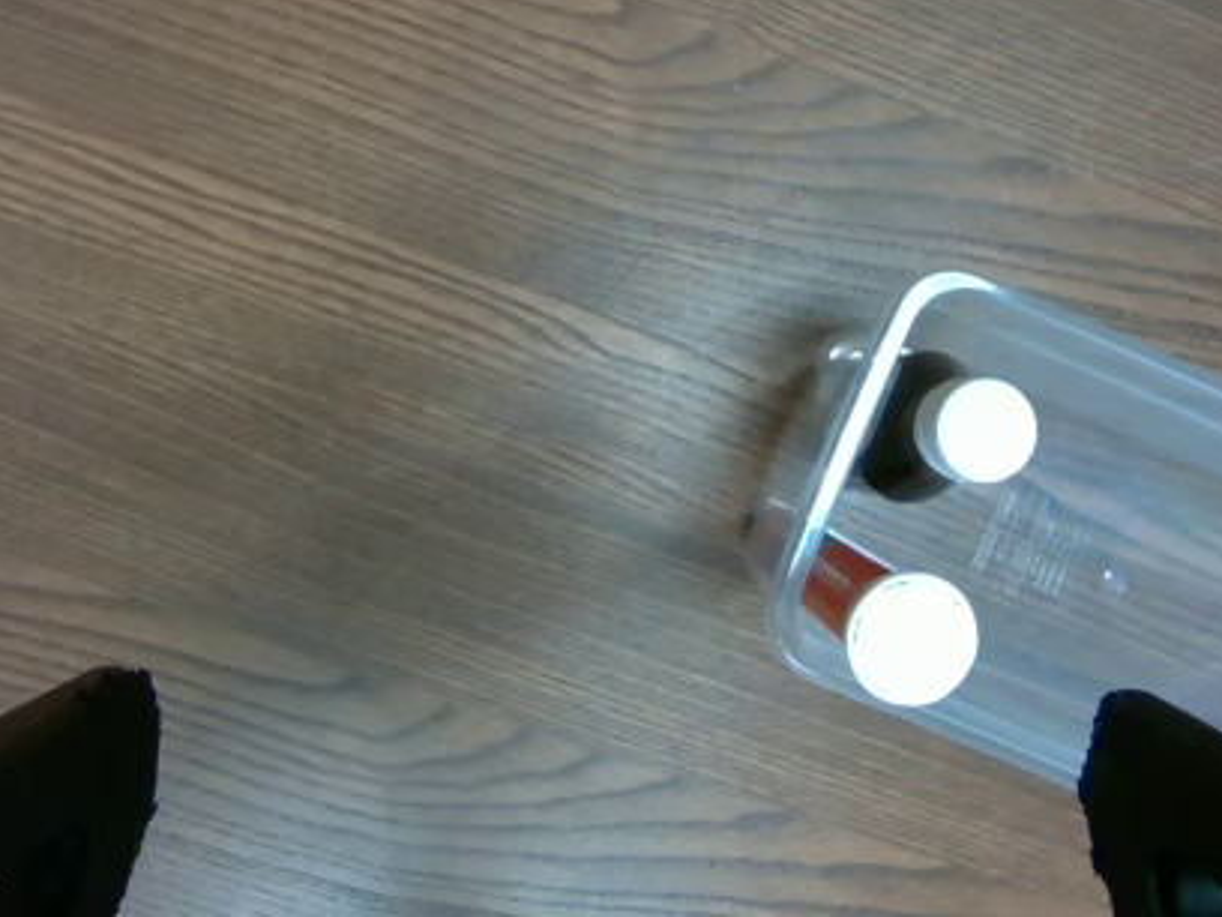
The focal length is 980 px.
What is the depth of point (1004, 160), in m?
0.395
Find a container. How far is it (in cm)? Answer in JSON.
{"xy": [1217, 558], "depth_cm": 40.2}
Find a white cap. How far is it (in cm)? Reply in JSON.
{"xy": [909, 621], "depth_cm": 24.7}
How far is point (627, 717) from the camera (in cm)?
38.2
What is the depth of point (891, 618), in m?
0.246
